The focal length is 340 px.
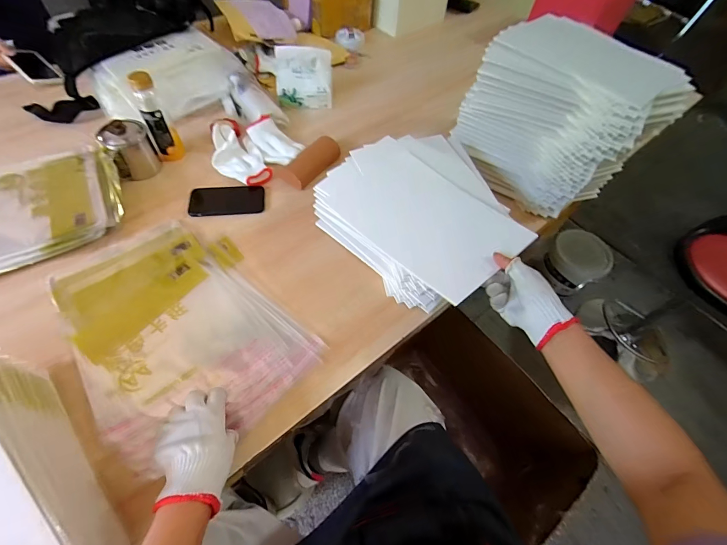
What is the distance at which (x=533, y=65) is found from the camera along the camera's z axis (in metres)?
0.605

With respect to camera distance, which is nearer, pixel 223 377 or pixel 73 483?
pixel 73 483

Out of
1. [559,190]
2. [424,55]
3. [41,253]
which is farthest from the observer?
[424,55]

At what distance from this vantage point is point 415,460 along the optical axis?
52.5 cm

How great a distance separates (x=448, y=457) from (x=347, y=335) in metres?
0.260

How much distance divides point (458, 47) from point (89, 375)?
1.244 metres

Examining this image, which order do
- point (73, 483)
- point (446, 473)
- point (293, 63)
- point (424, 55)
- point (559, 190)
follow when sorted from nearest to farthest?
point (73, 483), point (446, 473), point (559, 190), point (293, 63), point (424, 55)

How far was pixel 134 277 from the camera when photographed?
1.988 ft

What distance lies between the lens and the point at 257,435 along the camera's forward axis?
484 millimetres

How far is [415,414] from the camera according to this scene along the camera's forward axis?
61.5cm

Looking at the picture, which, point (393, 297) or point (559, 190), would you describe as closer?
point (393, 297)

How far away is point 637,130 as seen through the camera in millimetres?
561

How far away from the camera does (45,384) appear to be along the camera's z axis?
0.469 m

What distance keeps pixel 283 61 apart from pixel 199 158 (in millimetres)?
319

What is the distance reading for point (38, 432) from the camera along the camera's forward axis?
1.287 ft

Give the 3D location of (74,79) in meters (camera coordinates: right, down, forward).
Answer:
(-0.645, -0.431, 0.766)

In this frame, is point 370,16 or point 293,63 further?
point 370,16

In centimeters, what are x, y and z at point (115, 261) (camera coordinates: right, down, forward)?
(-44.7, -2.0, 61.8)

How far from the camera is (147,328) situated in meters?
0.550

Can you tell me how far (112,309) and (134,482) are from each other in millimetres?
274

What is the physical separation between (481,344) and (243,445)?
744mm

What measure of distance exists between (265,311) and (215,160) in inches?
15.21

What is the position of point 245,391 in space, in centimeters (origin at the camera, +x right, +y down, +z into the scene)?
(-17.6, 17.7, 51.2)
